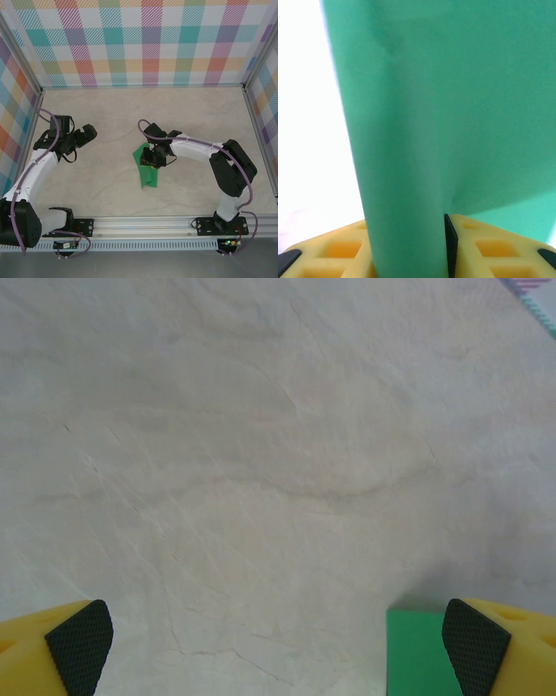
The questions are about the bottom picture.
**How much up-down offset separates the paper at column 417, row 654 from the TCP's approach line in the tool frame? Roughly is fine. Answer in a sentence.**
In the wrist view, the vertical jog that puts the tool tip in line with the paper at column 417, row 654 is 18 centimeters down.

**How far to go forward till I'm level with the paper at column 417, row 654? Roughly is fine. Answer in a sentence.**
The forward distance from the fingertips along the gripper's pointing direction to the paper at column 417, row 654 is 13 centimeters.

